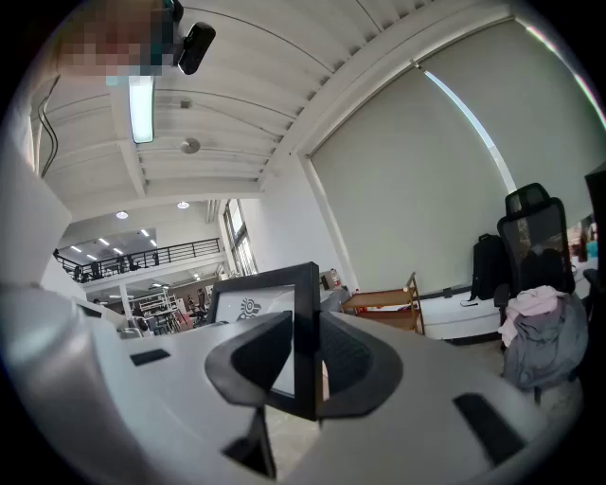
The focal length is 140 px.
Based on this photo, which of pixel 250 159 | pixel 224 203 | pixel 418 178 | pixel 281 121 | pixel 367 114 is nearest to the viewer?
pixel 418 178

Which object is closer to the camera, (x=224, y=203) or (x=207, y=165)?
(x=207, y=165)

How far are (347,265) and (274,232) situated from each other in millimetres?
1583

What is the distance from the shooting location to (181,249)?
586.3 cm

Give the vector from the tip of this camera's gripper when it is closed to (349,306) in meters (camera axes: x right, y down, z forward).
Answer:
(0.445, 0.575, 1.191)

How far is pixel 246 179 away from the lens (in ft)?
8.672

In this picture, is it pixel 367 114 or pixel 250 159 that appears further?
pixel 250 159

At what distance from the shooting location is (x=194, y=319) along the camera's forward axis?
13.483 feet

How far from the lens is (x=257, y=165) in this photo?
2.357 meters

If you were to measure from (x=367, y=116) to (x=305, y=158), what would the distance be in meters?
1.052

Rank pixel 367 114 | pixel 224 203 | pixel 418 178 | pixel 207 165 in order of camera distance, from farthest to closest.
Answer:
pixel 224 203 → pixel 207 165 → pixel 367 114 → pixel 418 178

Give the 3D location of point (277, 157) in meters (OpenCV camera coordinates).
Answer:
(-0.449, -1.401, 2.166)

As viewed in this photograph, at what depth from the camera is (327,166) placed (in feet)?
6.030

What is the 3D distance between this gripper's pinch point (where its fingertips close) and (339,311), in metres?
1.491

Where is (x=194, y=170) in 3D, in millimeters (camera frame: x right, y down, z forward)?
(-1751, -1144, 1808)

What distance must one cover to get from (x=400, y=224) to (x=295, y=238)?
1452 mm

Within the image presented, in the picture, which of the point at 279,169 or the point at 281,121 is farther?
the point at 279,169

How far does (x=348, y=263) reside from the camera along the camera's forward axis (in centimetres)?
175.5

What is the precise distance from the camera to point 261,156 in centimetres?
219.1

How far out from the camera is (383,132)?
1.199 metres

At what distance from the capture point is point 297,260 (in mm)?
2285

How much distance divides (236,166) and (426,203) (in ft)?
8.931

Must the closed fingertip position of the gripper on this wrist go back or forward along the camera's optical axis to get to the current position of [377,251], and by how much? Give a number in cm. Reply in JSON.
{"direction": "forward", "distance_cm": 140.9}

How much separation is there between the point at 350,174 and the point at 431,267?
4.423 feet

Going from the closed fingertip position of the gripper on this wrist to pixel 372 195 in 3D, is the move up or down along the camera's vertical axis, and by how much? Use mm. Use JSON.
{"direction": "up", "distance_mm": 565}

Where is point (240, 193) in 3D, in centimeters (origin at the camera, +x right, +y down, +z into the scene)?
(-120.8, -91.3, 250.8)

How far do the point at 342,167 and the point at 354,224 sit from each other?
2.474 ft
